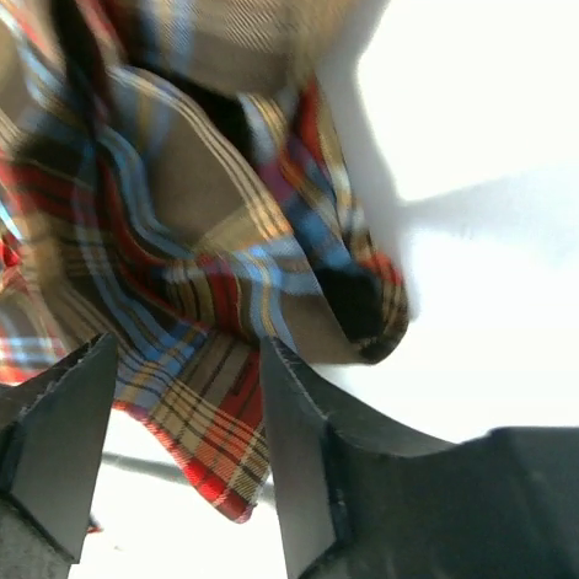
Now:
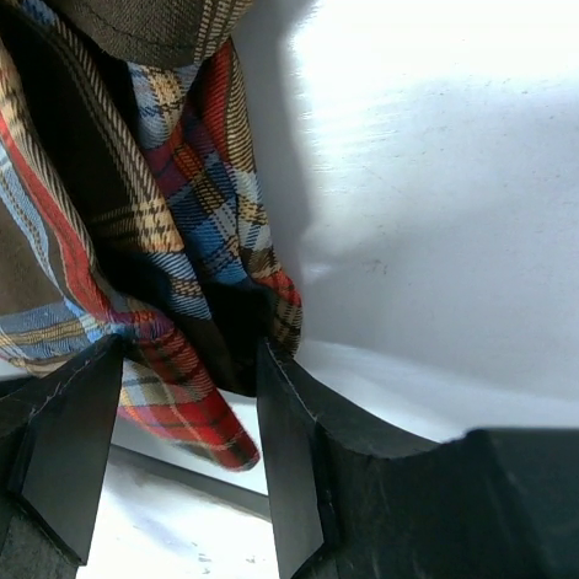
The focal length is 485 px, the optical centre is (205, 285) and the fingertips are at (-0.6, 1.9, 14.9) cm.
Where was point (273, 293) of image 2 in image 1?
[376, 275]
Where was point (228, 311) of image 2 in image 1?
[339, 296]
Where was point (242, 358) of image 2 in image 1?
[361, 339]
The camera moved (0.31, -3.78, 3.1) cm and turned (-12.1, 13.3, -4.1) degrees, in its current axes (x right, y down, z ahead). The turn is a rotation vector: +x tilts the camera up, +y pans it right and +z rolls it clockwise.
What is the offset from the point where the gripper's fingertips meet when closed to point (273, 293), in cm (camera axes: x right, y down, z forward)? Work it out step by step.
Match in image 1: (376, 275)
Lens distortion: small
Without the rotation = (376, 275) rotated by (12.1, -13.3, 4.1) degrees = (263, 182)
Parallax in y = 182 - 293 = -111 px
Pixels from centre = 182 - 285 = -103 px
Depth = (focal length * move down - pixels from centre * move ahead) / parallax = (485 * (-3.78) - (-103) * 3.1) / (-111) = (-1833.3 - (-319.3)) / (-111) = -1514 / (-111) = 13.6 cm
Right of the camera = (x - centre x) * depth / focal length = (273 - 205) * 13.6 / 485 = 1.9 cm
Down from the camera = (y - centre y) * depth / focal length = (293 - 285) * 13.6 / 485 = 0.2 cm
Offset = (right, down, depth) - fingertips = (1.9, 0.2, 13.6) - (-0.6, 1.9, 14.9) = (2.5, -1.7, -1.3) cm
Is that point where the fingertips would close? no
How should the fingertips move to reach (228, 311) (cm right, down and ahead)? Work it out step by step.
Match in image 1: (339, 296)
Lens distortion: small
Without the rotation = (339, 296) rotated by (12.1, -13.3, 4.1) degrees = (227, 199)
Parallax in y = 199 - 311 = -112 px
Pixels from centre = 199 - 285 = -86 px
Depth = (focal length * move down - pixels from centre * move ahead) / parallax = (485 * (-3.78) - (-86) * 3.1) / (-112) = (-1833.3 - (-266.6)) / (-112) = -1566.7 / (-112) = 14.0 cm
Right of the camera = (x - centre x) * depth / focal length = (228 - 205) * 14.0 / 485 = 0.7 cm
Down from the camera = (y - centre y) * depth / focal length = (311 - 285) * 14.0 / 485 = 0.8 cm
Offset = (right, down, depth) - fingertips = (0.7, 0.8, 14.0) - (-0.6, 1.9, 14.9) = (1.3, -1.1, -0.9) cm
Is that point where the fingertips would close? maybe
